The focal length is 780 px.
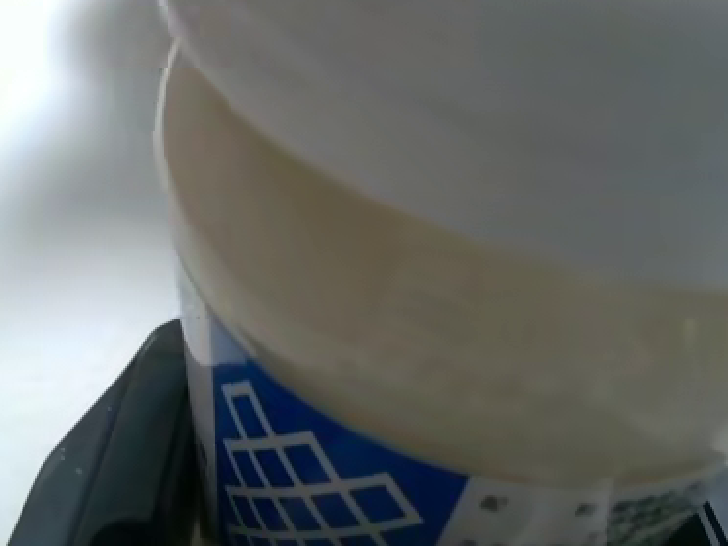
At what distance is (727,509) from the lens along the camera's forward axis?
2.80 inches

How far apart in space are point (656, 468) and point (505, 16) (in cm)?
3.4

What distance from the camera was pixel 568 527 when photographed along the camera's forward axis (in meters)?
0.06

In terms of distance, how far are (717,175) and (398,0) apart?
0.080 ft

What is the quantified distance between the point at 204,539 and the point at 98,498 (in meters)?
0.02

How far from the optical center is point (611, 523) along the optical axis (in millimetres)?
60

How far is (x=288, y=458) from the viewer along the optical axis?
0.06 m

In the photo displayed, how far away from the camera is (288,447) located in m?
0.06

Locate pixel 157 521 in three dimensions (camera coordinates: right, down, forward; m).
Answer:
(-0.018, 0.022, 0.067)

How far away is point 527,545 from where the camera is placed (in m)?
0.06

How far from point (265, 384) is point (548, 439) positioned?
2.1 centimetres

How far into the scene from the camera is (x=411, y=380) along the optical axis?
0.176 ft

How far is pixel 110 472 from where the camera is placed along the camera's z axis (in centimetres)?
6.8

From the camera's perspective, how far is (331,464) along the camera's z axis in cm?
5.9

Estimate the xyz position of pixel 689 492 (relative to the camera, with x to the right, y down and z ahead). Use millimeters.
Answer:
(25, 17, 59)

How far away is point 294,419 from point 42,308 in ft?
0.28

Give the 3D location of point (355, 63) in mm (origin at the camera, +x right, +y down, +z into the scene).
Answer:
(-1, -14, 54)
